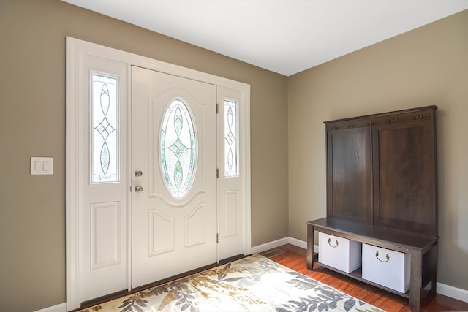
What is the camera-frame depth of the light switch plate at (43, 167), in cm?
185.7
